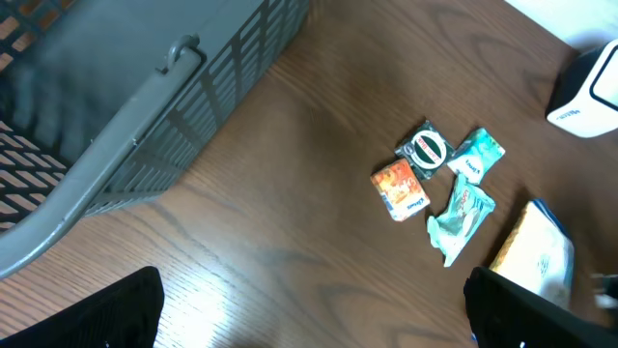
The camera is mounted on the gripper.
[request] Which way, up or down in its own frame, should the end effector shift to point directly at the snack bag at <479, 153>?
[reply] down
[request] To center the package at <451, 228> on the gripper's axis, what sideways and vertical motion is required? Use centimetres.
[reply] 19.9 to the right, 19.2 down
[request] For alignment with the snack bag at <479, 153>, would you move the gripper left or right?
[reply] right
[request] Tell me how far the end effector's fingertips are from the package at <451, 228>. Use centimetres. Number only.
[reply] 40.3
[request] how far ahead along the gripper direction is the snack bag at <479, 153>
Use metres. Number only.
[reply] 0.349
